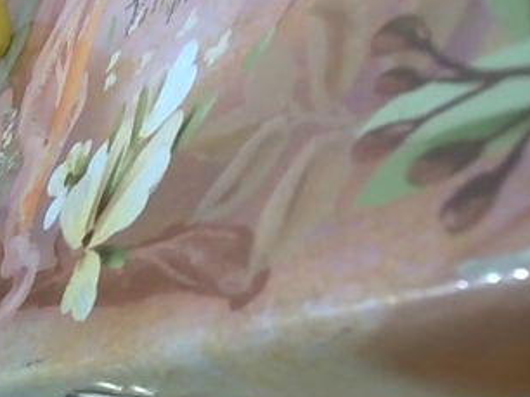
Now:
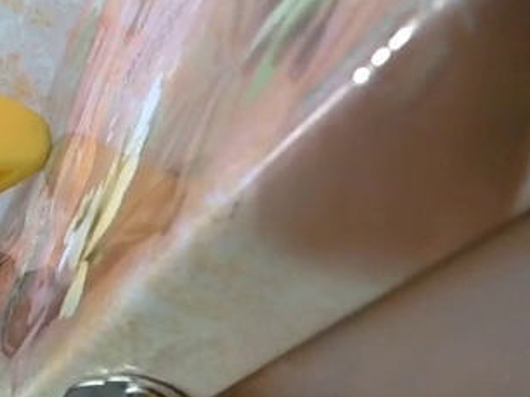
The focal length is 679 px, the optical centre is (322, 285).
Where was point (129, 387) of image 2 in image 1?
moved
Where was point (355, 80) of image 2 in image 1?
moved
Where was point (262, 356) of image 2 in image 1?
moved
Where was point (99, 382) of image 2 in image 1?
moved
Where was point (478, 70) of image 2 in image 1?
moved
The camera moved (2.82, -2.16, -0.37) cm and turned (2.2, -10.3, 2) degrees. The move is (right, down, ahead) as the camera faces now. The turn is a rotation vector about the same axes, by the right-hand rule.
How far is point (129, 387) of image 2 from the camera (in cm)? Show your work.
Same point in image 1: it moved, so can't triangulate
Depth ≈ 7.9 cm
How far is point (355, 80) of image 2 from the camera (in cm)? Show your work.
Same point in image 1: it moved, so can't triangulate
Depth ≈ 4.5 cm
